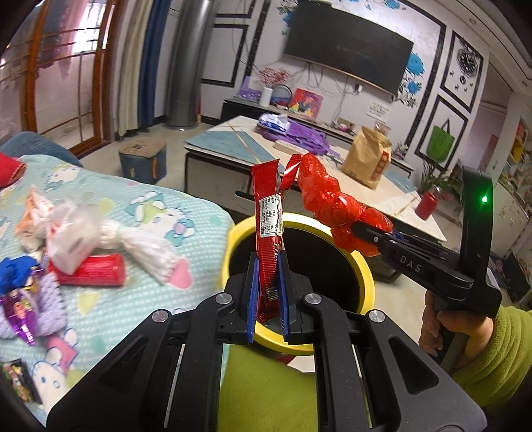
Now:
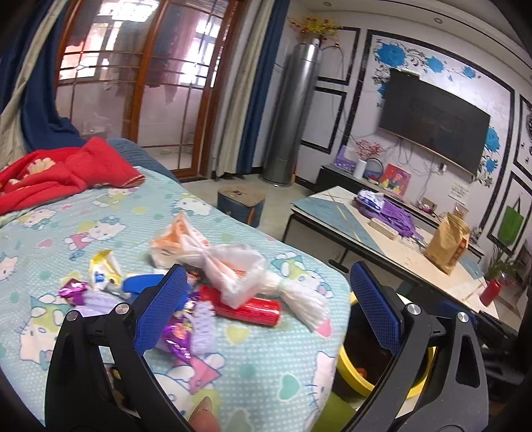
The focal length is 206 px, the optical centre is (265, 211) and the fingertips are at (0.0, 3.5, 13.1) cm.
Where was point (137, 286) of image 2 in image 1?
out of view
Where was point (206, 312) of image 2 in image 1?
[50, 285]
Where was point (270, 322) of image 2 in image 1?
[113, 282]
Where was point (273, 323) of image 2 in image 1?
[116, 281]
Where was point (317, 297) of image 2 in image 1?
[152, 240]
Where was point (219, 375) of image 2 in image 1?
[77, 352]
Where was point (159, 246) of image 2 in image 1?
[20, 229]
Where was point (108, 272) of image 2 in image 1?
out of view
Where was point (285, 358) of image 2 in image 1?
[132, 323]
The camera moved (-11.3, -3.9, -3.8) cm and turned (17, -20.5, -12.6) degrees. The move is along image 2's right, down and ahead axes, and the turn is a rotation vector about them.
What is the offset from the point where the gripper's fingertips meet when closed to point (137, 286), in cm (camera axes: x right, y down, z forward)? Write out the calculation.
Same point in image 1: out of view, so can't triangulate
Depth by eye ≈ 14.6 cm
Right of the camera ≈ -11.3 cm
Down from the camera ≈ 6.6 cm
Offset = (right, down, depth) − fingertips = (-11.3, 6.6, 14.6) − (0.0, 3.5, 13.1) = (-11.3, 3.1, 1.5) cm
Between the fingers? no
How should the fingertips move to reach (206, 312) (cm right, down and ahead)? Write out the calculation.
Same point in image 1: (50, 285)
Lens distortion: too large to triangulate
Depth by eye ≈ 18.3 cm
Right of the camera ≈ -6.0 cm
Down from the camera ≈ 10.2 cm
Offset = (right, down, depth) − fingertips = (-6.0, 10.2, 18.3) − (0.0, 3.5, 13.1) = (-6.0, 6.7, 5.2) cm
Between the fingers? no
